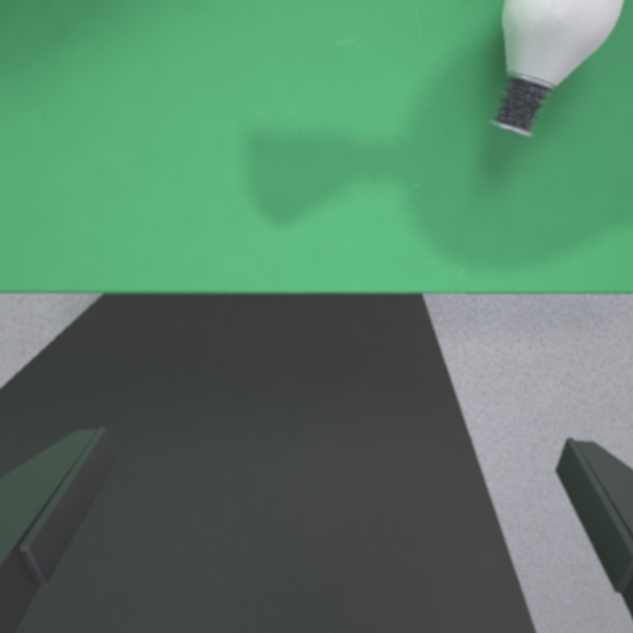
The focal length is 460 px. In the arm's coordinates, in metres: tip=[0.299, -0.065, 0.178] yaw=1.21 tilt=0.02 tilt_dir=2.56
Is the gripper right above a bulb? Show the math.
Bulb: at (546, 50)
Spot straight below the gripper: (342, 271)
Offset right in the picture ≈ 0.050 m
Offset up in the picture ≈ 0.072 m
Picture right, in the arm's axes = (cos(yaw), sin(yaw)) = (cos(1.21), sin(1.21)) = (0.353, 0.936)
Picture up, in the arm's axes = (-sin(yaw), cos(yaw)) = (-0.936, 0.353)
Move = offset right × picture right + offset up × picture up = 0.050 × (0.353, 0.936) + 0.072 × (-0.936, 0.353) = (-0.050, 0.072) m
Target = tip + move = (0.299, -0.065) + (-0.050, 0.072) = (0.249, 0.007) m
Length of the move = √((-0.050)² + 0.072²) = 0.088 m
Lined up (within 0.02 m)? 0.088 ≥ 0.02, so no
